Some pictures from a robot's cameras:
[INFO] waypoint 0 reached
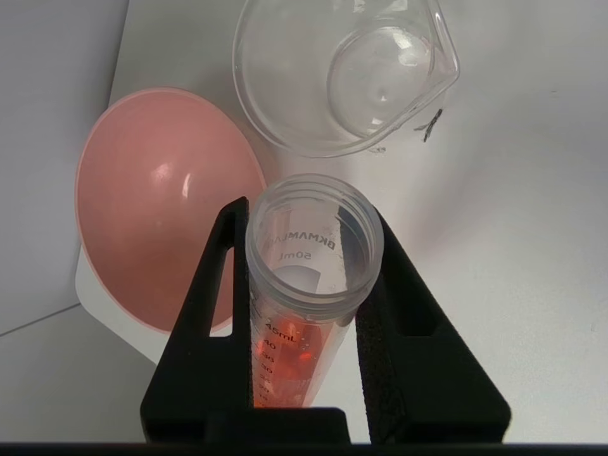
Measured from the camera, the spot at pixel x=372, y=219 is 10.2 cm away.
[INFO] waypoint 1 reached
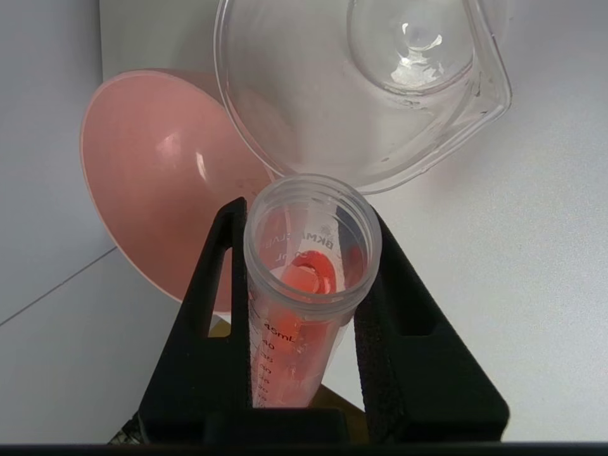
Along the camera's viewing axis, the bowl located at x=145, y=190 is 27.9 cm out.
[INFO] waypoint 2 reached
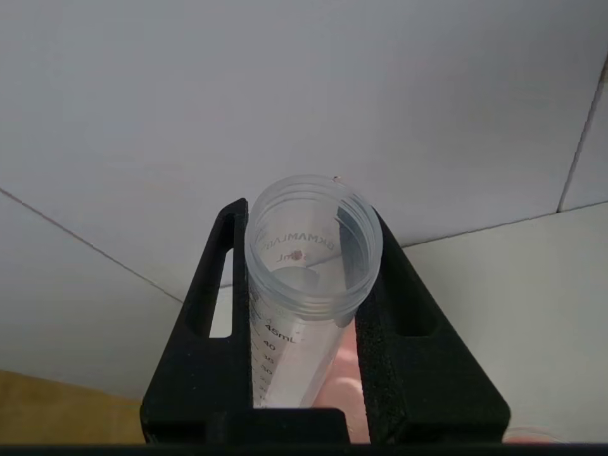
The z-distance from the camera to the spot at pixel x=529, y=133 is 29.0 cm.
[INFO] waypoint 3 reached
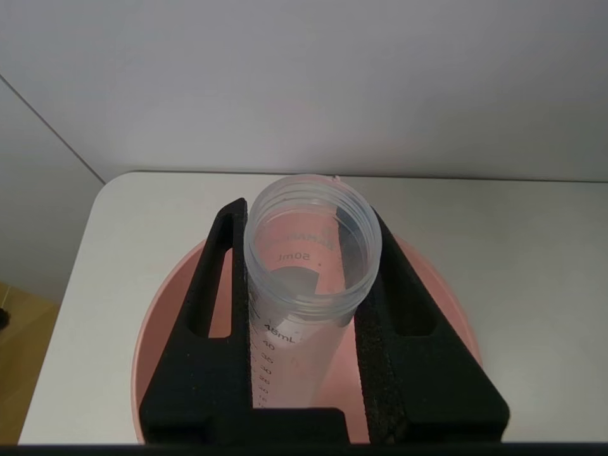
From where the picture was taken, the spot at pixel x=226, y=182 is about 30.4 cm away.
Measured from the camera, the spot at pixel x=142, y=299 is 27.3 cm away.
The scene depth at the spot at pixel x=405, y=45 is 19.3 cm.
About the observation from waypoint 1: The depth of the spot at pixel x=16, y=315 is 33.9 cm.
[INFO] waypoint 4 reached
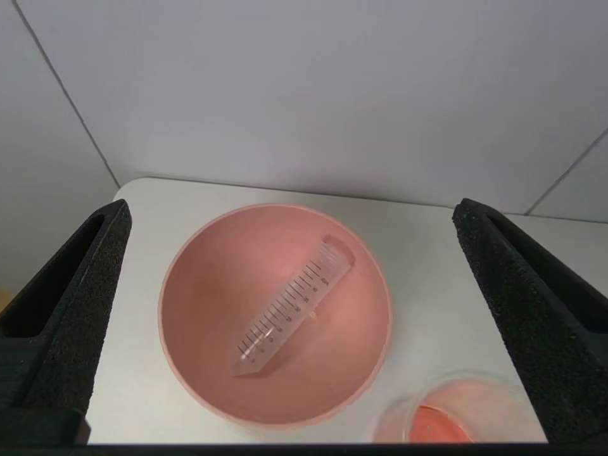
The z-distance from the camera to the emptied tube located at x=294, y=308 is 28.5 cm.
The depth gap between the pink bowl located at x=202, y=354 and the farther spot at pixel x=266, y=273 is 5.0 cm.
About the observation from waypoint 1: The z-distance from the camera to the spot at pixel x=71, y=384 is 47.2 cm.
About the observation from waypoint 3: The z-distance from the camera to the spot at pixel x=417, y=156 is 27.3 cm.
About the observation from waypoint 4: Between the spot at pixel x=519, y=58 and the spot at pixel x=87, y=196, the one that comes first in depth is the spot at pixel x=519, y=58.
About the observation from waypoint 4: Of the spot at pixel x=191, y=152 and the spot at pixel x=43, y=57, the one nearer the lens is the spot at pixel x=43, y=57.
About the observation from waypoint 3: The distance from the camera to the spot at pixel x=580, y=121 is 23.5 cm.
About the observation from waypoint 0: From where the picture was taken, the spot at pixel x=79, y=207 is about 26.2 cm away.
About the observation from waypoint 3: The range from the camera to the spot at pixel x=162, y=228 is 29.3 cm.
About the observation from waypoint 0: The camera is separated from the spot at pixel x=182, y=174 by 29.3 cm.
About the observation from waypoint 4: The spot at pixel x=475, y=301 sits 35.4 cm from the camera.
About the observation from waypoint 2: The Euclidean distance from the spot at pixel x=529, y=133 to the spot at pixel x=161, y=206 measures 27.0 cm.
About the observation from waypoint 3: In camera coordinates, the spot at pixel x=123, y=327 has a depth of 26.7 cm.
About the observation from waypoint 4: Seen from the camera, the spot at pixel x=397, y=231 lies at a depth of 38.2 cm.
